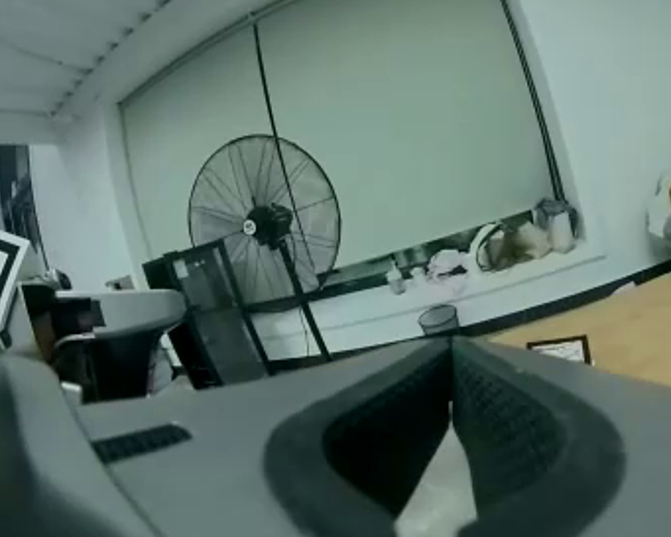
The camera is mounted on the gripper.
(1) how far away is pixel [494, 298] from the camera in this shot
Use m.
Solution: about 1.56 m
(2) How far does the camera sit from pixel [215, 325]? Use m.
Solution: about 2.05 m
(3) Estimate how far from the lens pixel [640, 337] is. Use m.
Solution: about 0.51 m
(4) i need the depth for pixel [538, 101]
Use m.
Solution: about 1.28 m
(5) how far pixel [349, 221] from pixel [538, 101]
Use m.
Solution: about 1.45 m
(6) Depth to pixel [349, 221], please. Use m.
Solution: about 1.99 m
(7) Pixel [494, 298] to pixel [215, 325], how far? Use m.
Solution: about 1.74 m
